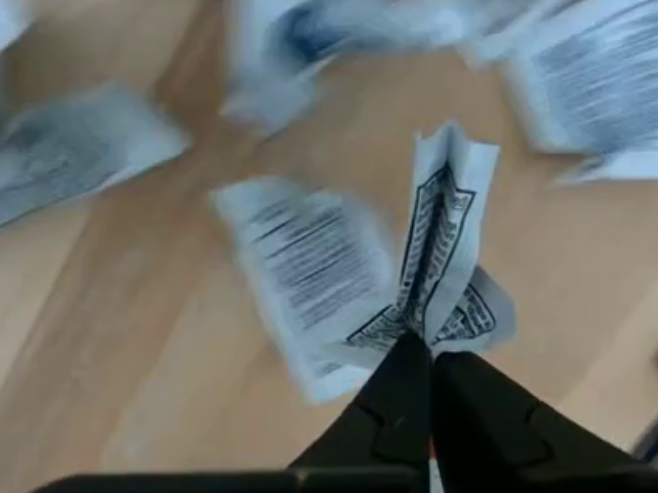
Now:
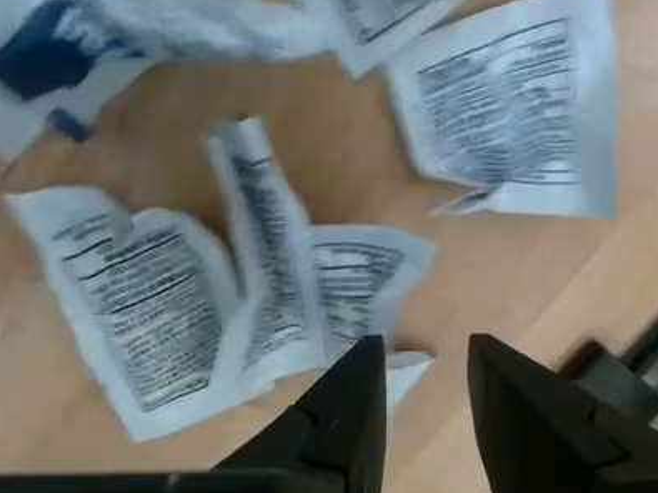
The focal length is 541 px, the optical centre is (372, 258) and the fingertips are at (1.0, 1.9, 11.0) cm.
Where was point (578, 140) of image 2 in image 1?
out of view
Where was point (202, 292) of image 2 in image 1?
[364, 264]
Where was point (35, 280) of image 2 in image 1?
[227, 262]
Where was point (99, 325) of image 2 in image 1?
[279, 298]
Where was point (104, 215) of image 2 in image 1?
[285, 200]
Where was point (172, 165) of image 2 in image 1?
[340, 152]
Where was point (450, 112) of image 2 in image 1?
[570, 88]
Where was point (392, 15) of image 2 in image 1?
[518, 6]
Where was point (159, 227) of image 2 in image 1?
[327, 207]
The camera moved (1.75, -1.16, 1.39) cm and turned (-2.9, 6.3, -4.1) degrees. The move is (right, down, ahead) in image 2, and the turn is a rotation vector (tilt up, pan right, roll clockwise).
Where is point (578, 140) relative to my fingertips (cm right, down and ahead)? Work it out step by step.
Match in image 1: out of view, so can't triangulate
Estimated depth ~ 11.3 cm
Right of the camera = (x - centre x) * depth / focal length = (578 - 372) * 11.3 / 541 = 4.3 cm
Down from the camera = (y - centre y) * depth / focal length = (140 - 258) * 11.3 / 541 = -2.5 cm
Offset = (right, down, depth) - fingertips = (4.3, -2.5, 11.3) - (1.0, 1.9, 11.0) = (3.3, -4.4, 0.3) cm
Between the fingers? no
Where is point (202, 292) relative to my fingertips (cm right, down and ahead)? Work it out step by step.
Match in image 1: (364, 264)
Lens distortion: small
Corrected for the turn = (364, 264) rotated by (2.9, -6.3, 4.1) degrees = (305, 234)
Parallax in x = 305 - 202 = 103 px
Pixels from centre = 305 - 372 = -67 px
Depth = (focal length * move right - pixels from centre * move ahead) / parallax = (541 * 1.75 - (-67) * 1.39) / 103 = (946.75 - (-93.13)) / 103 = 1039.88 / 103 = 10.1 cm
Right of the camera = (x - centre x) * depth / focal length = (202 - 372) * 10.1 / 541 = -3.2 cm
Down from the camera = (y - centre y) * depth / focal length = (292 - 258) * 10.1 / 541 = 0.6 cm
Offset = (right, down, depth) - fingertips = (-3.2, 0.6, 10.1) - (1.0, 1.9, 11.0) = (-4.2, -1.3, -0.9) cm
Between the fingers? maybe
